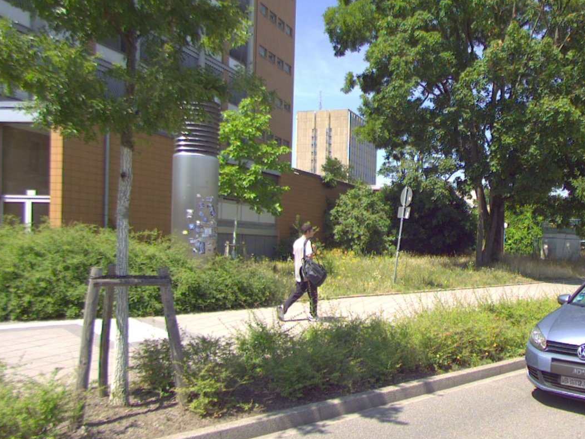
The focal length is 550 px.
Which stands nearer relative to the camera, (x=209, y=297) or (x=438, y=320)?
(x=438, y=320)

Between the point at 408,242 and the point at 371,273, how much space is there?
19.2 m

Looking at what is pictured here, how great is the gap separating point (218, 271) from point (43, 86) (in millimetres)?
7120

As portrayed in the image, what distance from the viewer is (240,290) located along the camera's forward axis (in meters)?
11.6

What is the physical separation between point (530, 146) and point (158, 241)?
48.1ft

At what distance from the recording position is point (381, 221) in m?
35.0

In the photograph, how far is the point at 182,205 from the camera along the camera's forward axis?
38.7ft

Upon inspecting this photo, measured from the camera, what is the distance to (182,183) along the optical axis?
38.6 ft

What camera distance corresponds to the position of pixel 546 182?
21218 millimetres

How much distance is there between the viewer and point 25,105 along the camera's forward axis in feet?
14.4

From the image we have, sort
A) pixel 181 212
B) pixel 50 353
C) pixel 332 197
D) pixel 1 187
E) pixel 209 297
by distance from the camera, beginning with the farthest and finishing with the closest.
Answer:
pixel 332 197 > pixel 1 187 > pixel 181 212 > pixel 209 297 > pixel 50 353

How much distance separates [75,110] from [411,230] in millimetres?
31450

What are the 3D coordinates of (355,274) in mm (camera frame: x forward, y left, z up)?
(16989, -1972, -1650)

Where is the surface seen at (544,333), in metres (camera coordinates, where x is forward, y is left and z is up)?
(5.59, -2.70, -1.17)

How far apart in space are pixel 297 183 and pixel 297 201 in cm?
90

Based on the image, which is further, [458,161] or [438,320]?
[458,161]

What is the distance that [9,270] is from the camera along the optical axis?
979cm

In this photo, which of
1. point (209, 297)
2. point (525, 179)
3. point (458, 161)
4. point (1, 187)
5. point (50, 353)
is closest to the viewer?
point (50, 353)

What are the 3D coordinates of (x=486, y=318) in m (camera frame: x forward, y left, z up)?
(7.88, -2.89, -1.41)

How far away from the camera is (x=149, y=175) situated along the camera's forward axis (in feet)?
66.8

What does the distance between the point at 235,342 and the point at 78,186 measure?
1295 cm

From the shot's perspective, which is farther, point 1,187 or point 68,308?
point 1,187

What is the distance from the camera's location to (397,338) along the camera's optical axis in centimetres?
650
